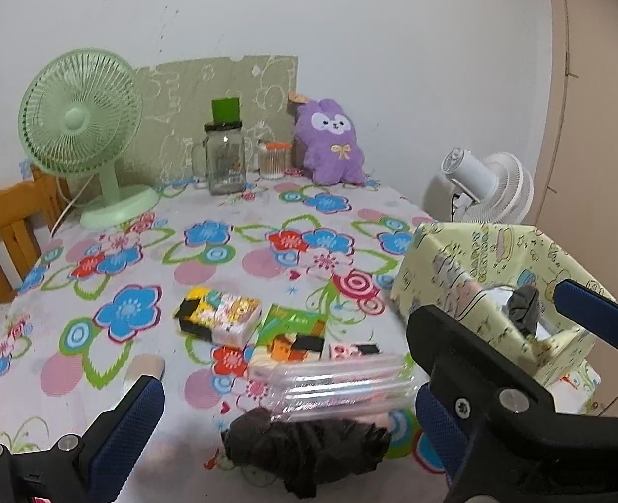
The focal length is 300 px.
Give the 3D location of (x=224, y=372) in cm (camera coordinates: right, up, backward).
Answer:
(-7.0, -9.9, -23.0)

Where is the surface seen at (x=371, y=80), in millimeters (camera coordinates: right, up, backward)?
(163, 441, -679)

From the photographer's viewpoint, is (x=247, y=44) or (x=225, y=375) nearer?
(x=225, y=375)

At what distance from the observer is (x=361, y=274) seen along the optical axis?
1.169 ft

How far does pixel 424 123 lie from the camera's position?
791 millimetres

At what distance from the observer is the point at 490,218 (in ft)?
2.369

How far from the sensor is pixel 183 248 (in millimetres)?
393

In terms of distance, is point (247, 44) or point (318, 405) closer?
point (318, 405)

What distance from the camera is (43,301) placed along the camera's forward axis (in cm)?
28.1

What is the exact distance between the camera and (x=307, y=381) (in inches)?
7.64

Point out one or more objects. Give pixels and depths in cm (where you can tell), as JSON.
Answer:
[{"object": "clear plastic pouch", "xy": [335, 384]}, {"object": "green fan", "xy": [83, 119], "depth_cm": 32.3}, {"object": "glass jar", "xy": [226, 157]}, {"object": "purple plush toy", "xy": [332, 142], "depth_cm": 60.5}, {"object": "counter", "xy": [196, 263], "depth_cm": 36.4}]

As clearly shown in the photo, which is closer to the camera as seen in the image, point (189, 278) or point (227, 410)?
point (227, 410)

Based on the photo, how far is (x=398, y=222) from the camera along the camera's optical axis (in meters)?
0.495

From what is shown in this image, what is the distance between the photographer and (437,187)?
0.924 m

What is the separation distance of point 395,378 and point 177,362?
0.182 metres

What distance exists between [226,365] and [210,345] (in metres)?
0.028

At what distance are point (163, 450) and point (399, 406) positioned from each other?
0.173 metres

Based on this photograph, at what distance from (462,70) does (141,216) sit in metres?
0.949
